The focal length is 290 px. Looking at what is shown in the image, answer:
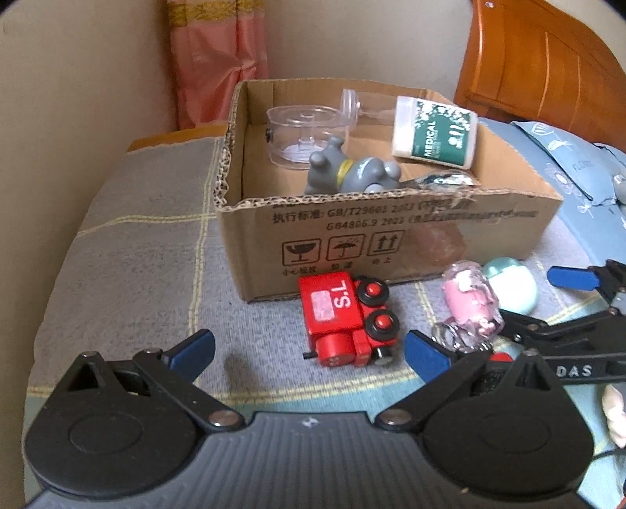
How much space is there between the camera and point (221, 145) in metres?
0.309

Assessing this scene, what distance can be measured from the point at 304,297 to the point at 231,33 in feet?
2.031

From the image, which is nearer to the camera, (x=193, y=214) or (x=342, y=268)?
(x=342, y=268)

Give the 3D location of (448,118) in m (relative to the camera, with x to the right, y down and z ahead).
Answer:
(0.133, -0.138, 0.232)

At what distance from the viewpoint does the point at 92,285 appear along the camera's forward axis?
0.176m

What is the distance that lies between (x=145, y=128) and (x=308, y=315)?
54.7 centimetres

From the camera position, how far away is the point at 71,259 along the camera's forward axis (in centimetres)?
18.9

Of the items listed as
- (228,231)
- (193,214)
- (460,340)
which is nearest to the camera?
(228,231)

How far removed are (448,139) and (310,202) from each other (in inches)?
7.74

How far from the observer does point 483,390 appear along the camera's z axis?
0.080 m

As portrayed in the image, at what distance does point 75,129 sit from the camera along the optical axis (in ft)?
0.820

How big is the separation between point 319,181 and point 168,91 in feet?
2.016

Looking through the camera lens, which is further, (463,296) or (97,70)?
(97,70)

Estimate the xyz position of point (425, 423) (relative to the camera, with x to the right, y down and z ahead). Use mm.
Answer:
(28, 38, 59)

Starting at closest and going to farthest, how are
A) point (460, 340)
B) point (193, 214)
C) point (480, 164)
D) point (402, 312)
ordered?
point (460, 340) → point (402, 312) → point (193, 214) → point (480, 164)

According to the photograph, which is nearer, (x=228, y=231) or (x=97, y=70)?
(x=228, y=231)

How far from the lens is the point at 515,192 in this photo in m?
0.145

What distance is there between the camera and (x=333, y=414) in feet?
0.199

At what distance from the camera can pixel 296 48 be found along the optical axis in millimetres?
761

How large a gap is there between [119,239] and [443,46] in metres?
1.142

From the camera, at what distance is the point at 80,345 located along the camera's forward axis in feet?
0.475

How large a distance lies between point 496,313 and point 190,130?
1.285 feet

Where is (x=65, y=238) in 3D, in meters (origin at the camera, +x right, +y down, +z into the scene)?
(-0.288, -0.029, 0.253)
